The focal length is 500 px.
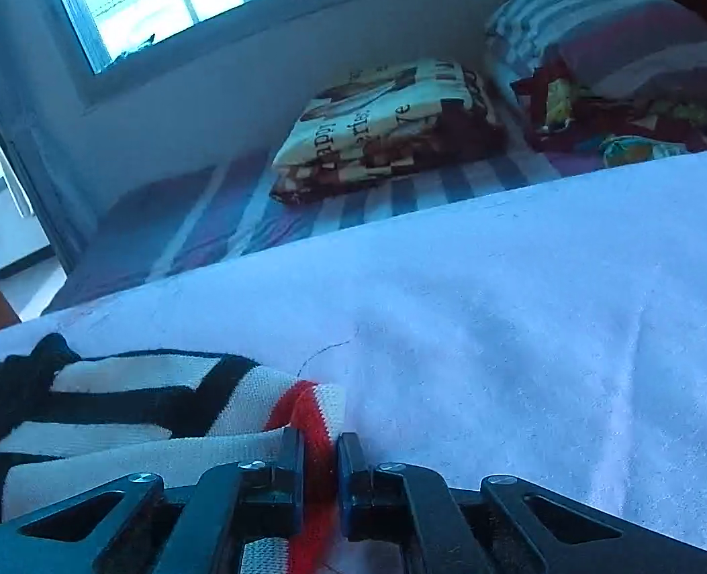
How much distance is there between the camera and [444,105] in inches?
36.25

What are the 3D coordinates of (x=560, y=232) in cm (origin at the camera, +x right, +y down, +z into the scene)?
(9.5, -2.6, 21.4)

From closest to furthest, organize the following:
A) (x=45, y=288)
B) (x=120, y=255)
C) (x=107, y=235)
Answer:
(x=120, y=255) < (x=107, y=235) < (x=45, y=288)

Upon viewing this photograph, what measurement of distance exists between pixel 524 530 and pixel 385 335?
5.04 inches

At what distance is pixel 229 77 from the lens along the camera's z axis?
147.2 centimetres

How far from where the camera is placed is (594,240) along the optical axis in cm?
20.2

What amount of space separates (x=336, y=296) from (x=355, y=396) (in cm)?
6.6

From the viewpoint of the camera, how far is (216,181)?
142.8 centimetres

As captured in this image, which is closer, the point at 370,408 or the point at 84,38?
the point at 370,408

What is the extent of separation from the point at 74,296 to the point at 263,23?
1004mm

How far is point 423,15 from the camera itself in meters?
1.367

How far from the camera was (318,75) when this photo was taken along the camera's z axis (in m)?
1.468

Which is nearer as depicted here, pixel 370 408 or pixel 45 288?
pixel 370 408

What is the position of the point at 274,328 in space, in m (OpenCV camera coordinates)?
(-0.034, 0.018, 0.216)

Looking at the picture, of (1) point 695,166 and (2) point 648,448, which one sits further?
(1) point 695,166

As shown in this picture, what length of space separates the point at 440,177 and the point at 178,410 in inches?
32.91

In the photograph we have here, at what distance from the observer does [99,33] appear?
1543mm

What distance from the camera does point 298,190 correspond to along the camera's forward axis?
1035mm

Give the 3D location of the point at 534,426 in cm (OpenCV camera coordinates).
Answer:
(5.5, 4.1, 13.8)

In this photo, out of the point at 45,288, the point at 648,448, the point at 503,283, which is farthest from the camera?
the point at 45,288

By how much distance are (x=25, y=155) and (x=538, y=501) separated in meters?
1.858

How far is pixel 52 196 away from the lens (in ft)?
4.962

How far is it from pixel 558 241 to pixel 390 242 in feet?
0.280
